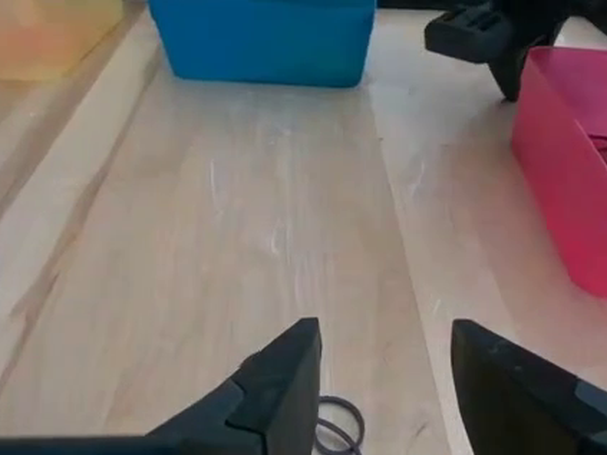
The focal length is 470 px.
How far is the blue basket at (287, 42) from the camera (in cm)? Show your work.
Real size ≈ 16.9 cm
Opposite edges: (164, 43), (368, 43)
Size in pixels = 368 - 164 = 204 px
Distance from the camera = focal length × real size / size in pixels = 470 × 16.9 / 204 = 38.9 cm
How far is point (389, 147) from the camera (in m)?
0.350
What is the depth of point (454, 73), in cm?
44.9
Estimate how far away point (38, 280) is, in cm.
23.9
